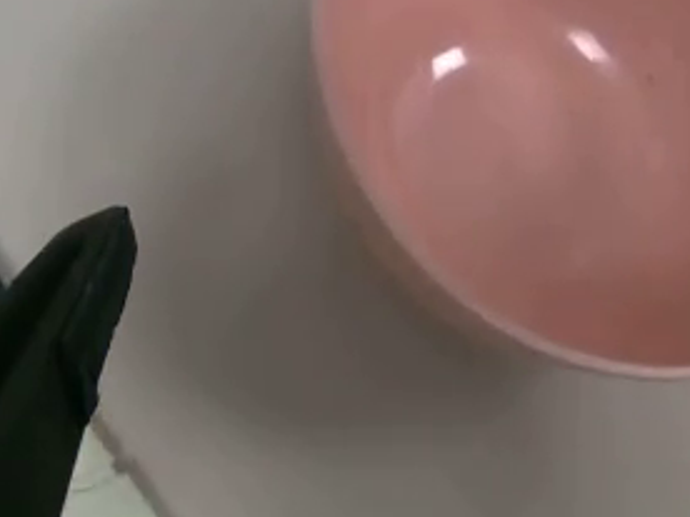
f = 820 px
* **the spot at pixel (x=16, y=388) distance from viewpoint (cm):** 9
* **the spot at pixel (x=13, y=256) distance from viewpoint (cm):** 23
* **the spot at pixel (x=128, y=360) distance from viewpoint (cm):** 23
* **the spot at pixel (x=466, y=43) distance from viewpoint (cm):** 26
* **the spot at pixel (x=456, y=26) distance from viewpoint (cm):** 25
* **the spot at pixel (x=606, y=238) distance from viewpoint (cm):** 25
